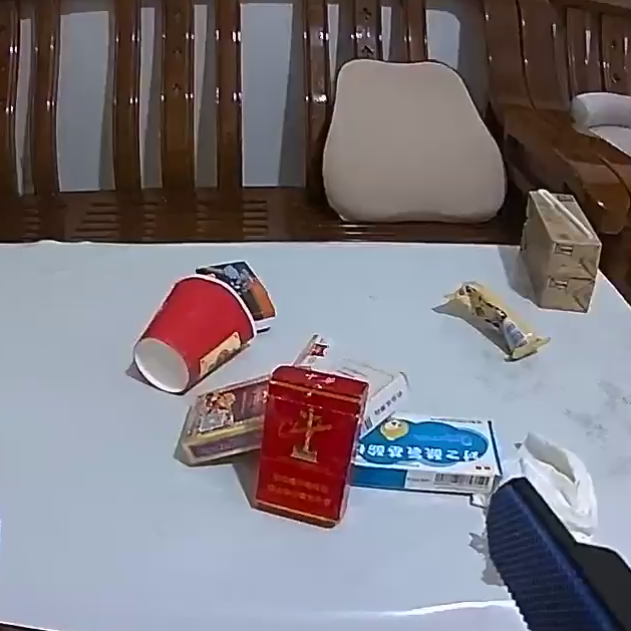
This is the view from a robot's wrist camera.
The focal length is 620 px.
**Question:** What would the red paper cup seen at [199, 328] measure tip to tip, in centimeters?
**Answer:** Approximately 9.9 centimeters

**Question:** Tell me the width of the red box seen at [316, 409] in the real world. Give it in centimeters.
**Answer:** Approximately 5.4 centimeters

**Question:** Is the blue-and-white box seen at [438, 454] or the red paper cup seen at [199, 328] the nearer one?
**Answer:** The blue-and-white box

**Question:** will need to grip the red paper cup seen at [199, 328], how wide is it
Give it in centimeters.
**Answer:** Approximately 6.7 centimeters

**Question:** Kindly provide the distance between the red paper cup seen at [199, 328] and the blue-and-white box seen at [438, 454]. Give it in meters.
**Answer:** Approximately 0.203 meters

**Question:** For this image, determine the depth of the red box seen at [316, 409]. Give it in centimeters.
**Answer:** Approximately 34.4 centimeters

